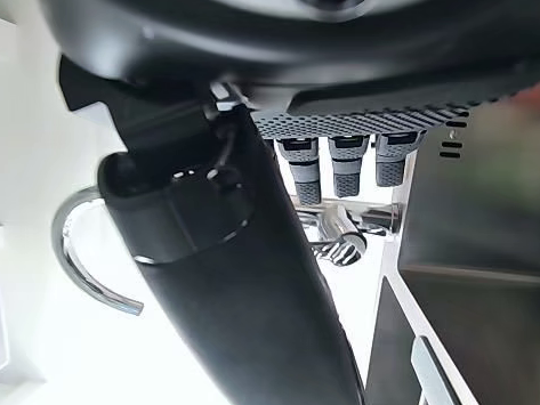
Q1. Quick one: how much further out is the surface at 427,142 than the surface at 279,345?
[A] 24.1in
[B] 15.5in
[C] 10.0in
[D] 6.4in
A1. C

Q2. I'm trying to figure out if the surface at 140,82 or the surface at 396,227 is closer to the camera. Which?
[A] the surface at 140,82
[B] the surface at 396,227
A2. A

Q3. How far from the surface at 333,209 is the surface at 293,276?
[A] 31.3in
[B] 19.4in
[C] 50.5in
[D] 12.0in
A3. D

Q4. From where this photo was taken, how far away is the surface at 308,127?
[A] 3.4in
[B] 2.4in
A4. A

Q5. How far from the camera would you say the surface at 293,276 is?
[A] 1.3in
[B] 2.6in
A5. B

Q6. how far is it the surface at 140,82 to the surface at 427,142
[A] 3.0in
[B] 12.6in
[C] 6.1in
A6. B

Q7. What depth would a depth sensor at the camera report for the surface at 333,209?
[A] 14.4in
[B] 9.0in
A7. A

